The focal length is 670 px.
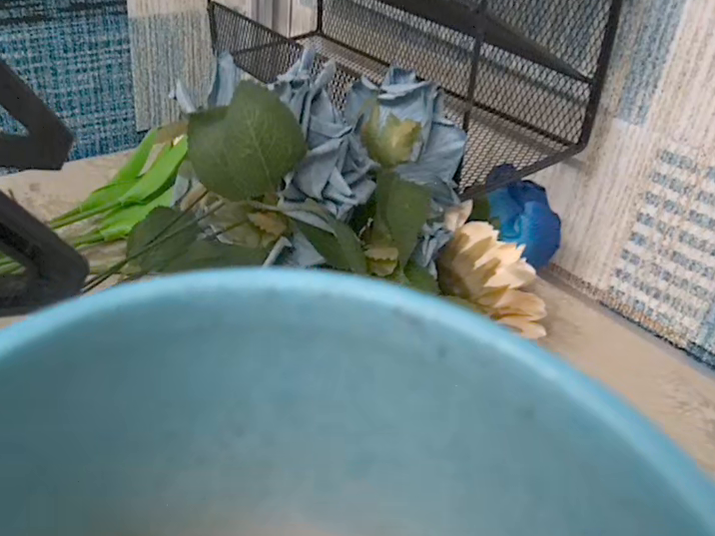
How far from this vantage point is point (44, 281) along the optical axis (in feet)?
0.539

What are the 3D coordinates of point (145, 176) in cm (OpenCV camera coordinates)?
(-16.4, -6.5, 50.6)

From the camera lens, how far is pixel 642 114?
486mm

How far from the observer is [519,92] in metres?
0.526

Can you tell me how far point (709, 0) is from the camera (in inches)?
17.43

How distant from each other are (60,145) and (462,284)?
24.4 centimetres

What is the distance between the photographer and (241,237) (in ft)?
1.200

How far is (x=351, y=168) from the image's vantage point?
345 millimetres

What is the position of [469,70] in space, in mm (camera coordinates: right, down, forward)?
(83, -142, 556)

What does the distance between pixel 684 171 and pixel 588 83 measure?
0.082 m

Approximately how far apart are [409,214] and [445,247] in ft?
0.219

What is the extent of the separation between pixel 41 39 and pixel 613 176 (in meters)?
0.510

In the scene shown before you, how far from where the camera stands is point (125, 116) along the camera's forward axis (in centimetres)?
70.4

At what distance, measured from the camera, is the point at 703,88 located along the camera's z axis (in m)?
0.455

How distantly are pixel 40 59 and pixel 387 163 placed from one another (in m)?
0.423

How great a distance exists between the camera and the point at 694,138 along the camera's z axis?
46.4cm

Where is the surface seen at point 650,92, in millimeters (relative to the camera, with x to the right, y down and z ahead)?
(187, -105, 479)
